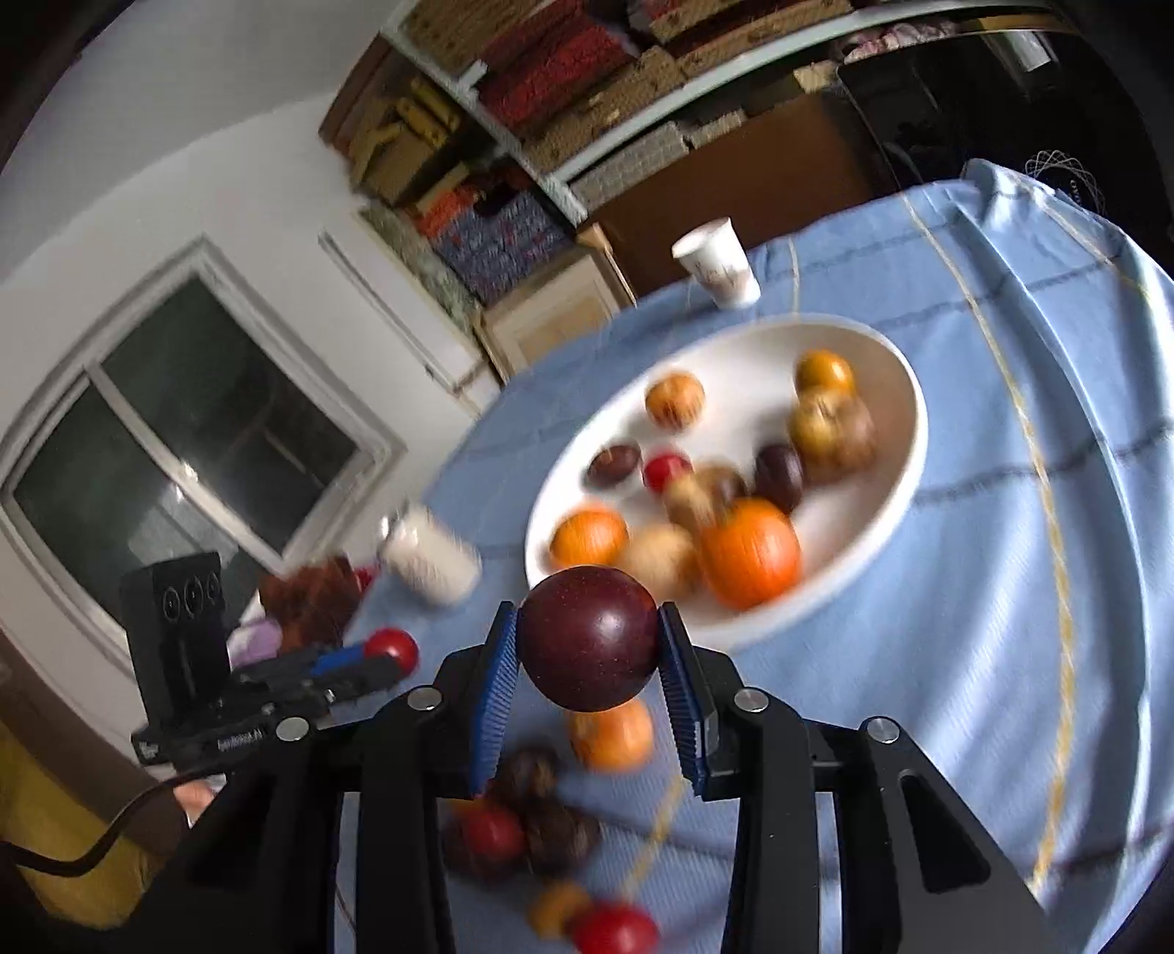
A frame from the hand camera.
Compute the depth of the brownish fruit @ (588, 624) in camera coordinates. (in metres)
0.107m
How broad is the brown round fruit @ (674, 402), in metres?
0.043m
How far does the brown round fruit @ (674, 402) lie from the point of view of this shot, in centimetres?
30.5cm
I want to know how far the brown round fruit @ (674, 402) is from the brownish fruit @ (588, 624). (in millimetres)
229mm
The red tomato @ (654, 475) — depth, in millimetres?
271mm
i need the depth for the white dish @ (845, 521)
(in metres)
0.187m
